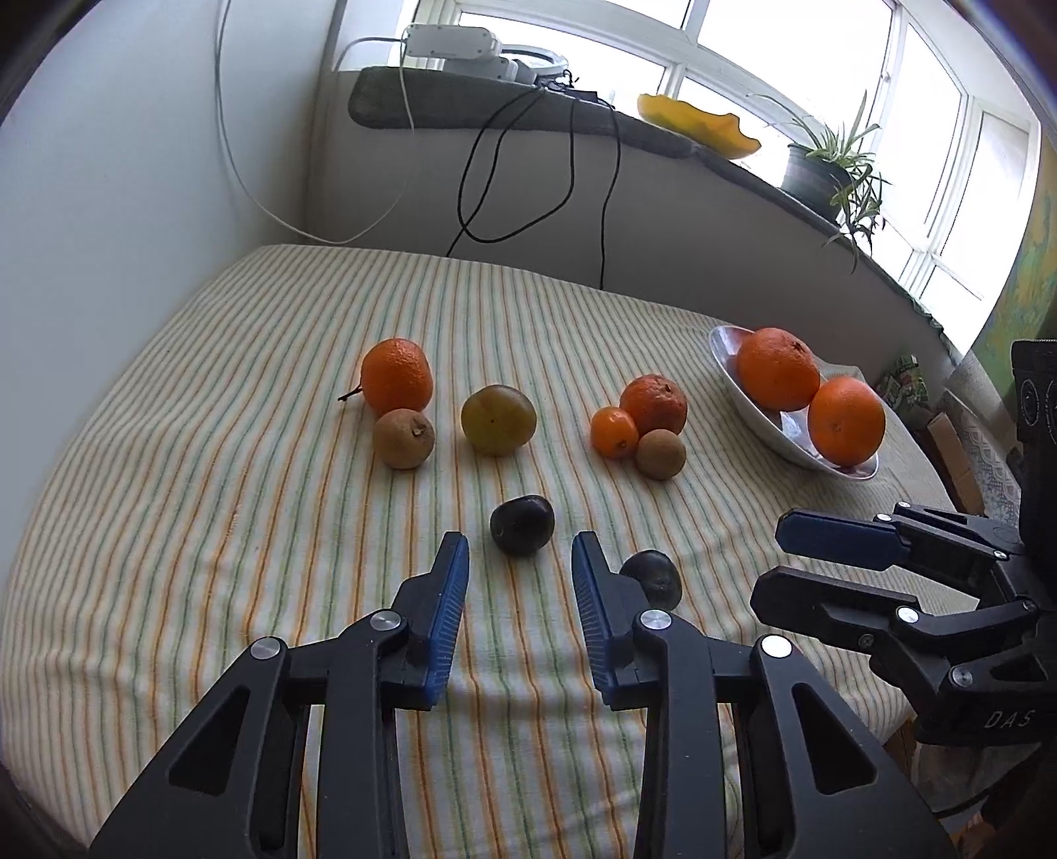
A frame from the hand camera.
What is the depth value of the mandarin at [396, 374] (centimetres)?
~17.2 centimetres.
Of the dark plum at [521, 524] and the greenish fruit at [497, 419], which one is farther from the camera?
The greenish fruit.
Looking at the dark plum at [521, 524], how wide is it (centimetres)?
~2.4 centimetres.
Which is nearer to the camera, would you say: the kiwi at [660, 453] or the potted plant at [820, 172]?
The kiwi.
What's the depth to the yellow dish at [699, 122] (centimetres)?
~37.1 centimetres.
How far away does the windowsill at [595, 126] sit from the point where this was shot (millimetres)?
~367 millimetres.
